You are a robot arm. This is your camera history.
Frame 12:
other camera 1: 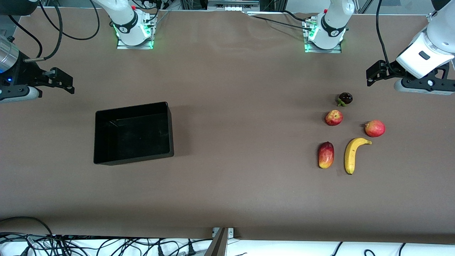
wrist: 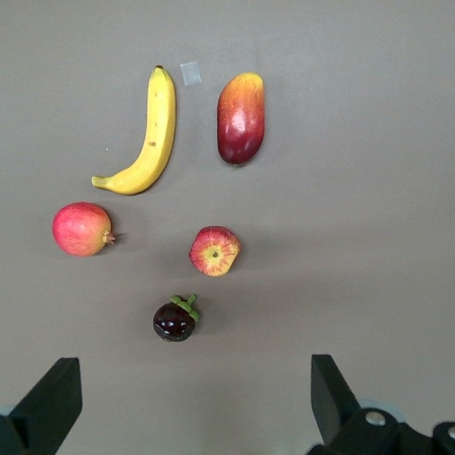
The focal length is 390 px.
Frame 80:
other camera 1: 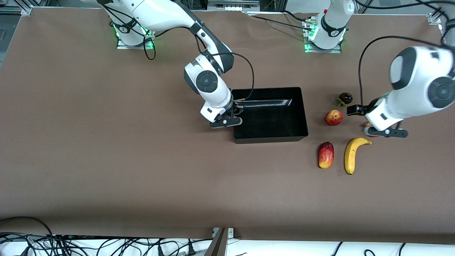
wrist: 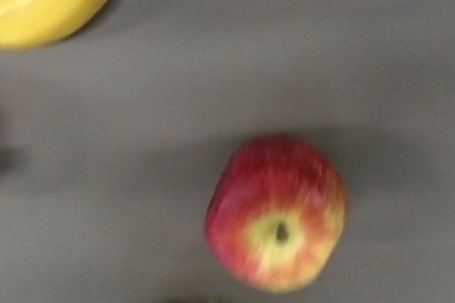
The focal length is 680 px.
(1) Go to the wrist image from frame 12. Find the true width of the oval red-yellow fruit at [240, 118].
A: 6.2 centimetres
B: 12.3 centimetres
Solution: A
